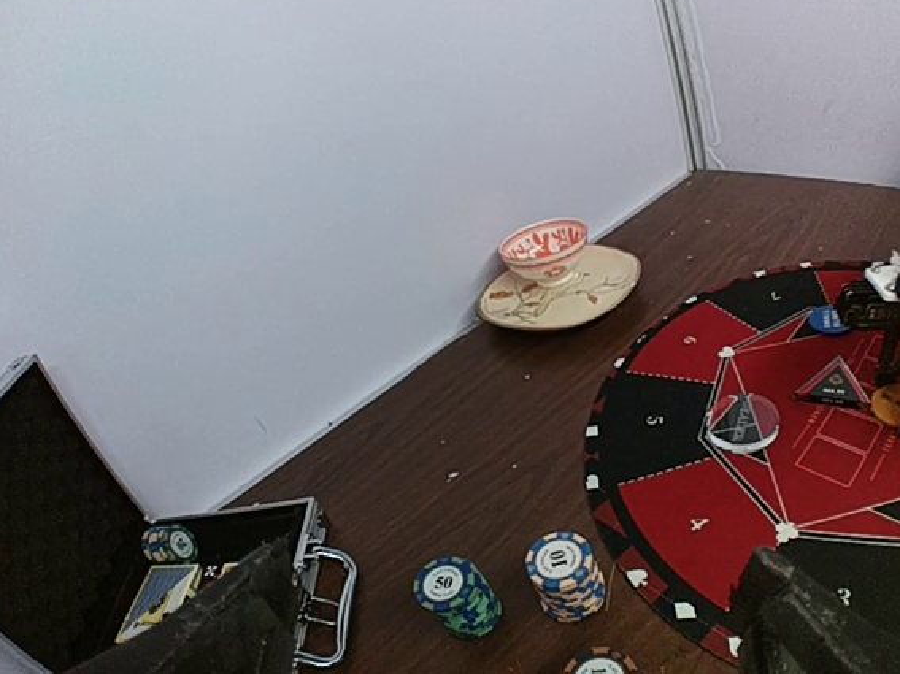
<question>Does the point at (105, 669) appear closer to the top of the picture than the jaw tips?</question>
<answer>No.</answer>
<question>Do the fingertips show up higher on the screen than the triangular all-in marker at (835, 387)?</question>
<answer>No.</answer>
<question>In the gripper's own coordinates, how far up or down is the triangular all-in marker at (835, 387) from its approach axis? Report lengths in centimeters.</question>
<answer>13.4 centimeters down.</answer>
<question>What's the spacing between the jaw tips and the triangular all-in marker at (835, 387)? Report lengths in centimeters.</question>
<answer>Roughly 40.3 centimeters.</answer>
